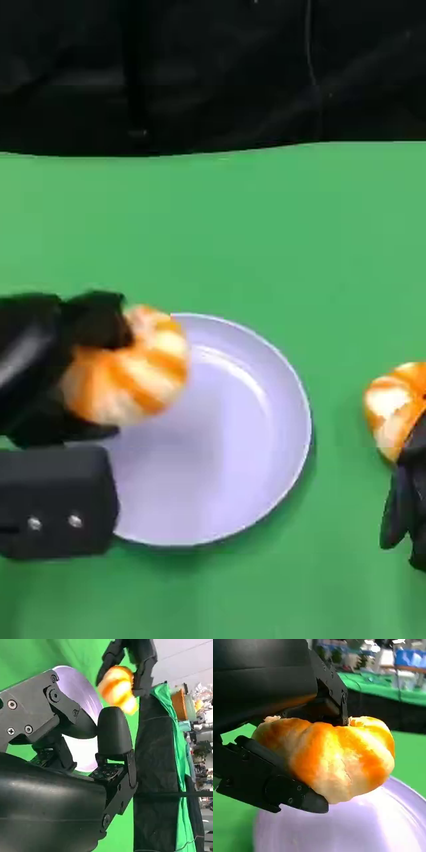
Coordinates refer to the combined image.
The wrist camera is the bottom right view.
the point at [275, 844] distance from lens - 15.9 centimetres.
how much farther the point at [407, 665] is than the point at [225, 830] - 65.0 centimetres.
the point at [407, 665]–the point at [416, 691] distance - 13.6 centimetres.
range the point at [275, 844] to the point at [216, 805] - 9.0 centimetres.
